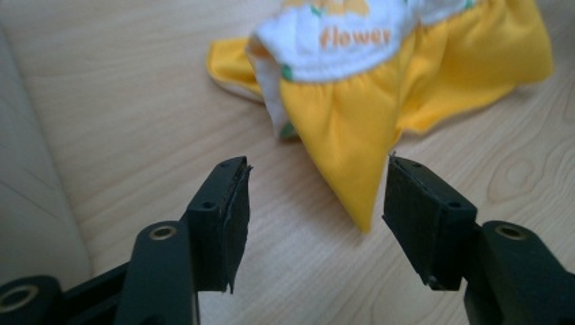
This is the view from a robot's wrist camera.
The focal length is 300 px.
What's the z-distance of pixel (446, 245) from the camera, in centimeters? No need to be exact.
approx. 7 cm
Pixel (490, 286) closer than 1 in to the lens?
no
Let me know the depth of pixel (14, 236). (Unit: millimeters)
approx. 90 mm
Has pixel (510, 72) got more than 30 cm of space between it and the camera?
no
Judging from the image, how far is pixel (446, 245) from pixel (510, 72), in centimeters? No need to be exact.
approx. 17 cm
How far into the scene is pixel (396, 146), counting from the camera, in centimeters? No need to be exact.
approx. 18 cm
